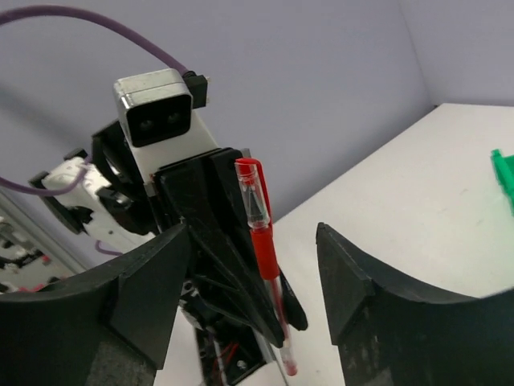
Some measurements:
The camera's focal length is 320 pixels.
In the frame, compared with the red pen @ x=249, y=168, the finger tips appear lower.
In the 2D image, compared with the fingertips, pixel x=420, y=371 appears lower.
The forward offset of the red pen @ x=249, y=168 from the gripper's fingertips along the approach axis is 1.6 centimetres.
